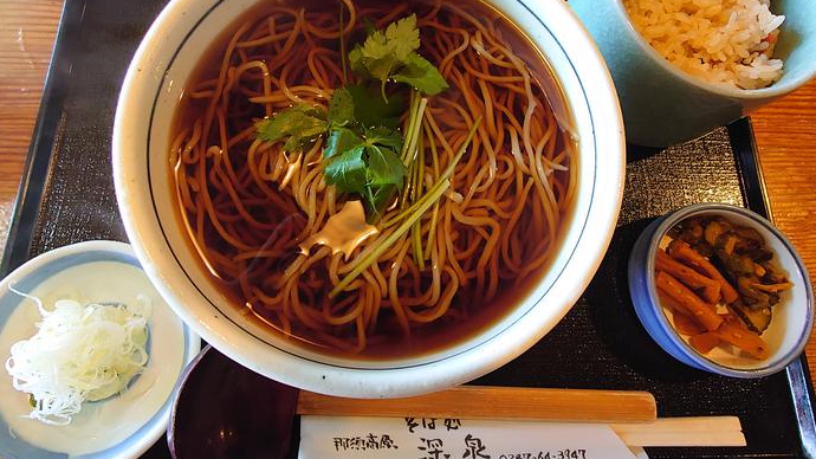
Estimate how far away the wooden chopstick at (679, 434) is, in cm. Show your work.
Edge pixels: (615, 432), (742, 431)
Real size ≈ 5.9 cm
Apparent size = √((742 − 615)² + (432 − 431)²) = 127 px
Focal length ≈ 690 px
Distance from the camera = focal length × real size ÷ apparent size = 690 × 5.9 ÷ 127 = 32.1 cm
